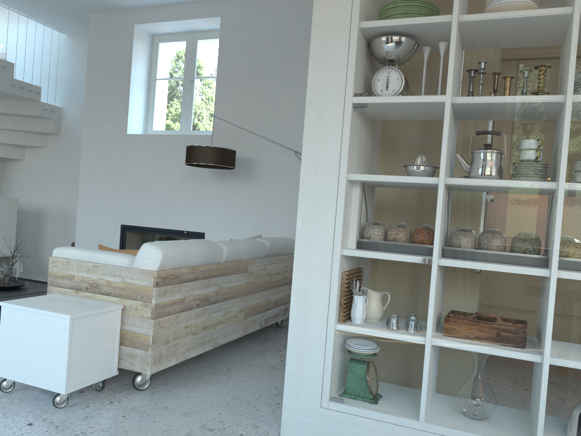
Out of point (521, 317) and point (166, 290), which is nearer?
point (521, 317)

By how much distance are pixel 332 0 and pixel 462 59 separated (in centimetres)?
65

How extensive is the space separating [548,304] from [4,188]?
288 inches

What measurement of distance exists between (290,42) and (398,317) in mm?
3527

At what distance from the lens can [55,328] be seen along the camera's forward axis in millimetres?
2518

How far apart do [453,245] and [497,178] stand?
1.06ft

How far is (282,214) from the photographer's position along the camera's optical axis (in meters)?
4.94

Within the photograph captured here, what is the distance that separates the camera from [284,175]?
16.2 ft

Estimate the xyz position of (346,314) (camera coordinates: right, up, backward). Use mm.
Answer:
(255, -409, -2276)

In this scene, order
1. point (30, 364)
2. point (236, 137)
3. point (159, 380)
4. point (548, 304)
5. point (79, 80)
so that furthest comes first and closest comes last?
point (79, 80) > point (236, 137) > point (159, 380) > point (30, 364) > point (548, 304)

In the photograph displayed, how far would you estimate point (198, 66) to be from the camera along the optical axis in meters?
5.70

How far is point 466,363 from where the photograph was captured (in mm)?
2079

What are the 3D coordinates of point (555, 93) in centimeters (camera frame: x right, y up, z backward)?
(103, 51, -196)

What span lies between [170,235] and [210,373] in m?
2.47

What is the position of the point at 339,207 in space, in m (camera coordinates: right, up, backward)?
(0.22, 0.08, -2.28)

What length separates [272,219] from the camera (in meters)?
4.98

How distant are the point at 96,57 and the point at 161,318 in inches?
165

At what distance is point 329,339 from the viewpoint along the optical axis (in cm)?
229

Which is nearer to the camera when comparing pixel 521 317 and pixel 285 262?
pixel 521 317

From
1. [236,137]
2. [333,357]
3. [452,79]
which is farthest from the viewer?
[236,137]

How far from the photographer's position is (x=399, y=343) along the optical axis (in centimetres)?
218

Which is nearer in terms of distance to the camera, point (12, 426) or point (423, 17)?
point (423, 17)

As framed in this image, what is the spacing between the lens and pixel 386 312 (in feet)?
7.24
